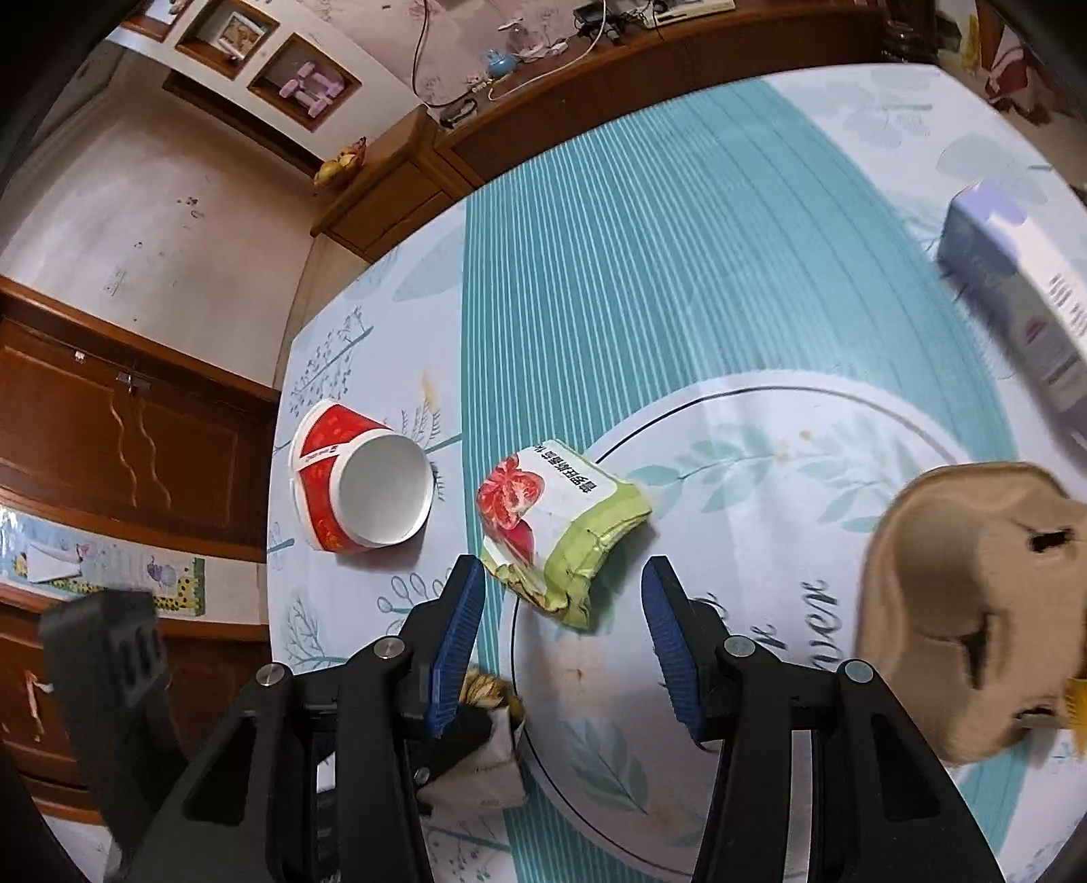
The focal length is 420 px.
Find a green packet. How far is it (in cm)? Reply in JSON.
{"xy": [552, 513], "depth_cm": 12.7}
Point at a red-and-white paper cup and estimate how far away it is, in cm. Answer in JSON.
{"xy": [360, 482], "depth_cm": 16.5}
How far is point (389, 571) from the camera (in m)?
0.199
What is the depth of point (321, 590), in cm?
23.0
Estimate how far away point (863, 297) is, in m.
0.117
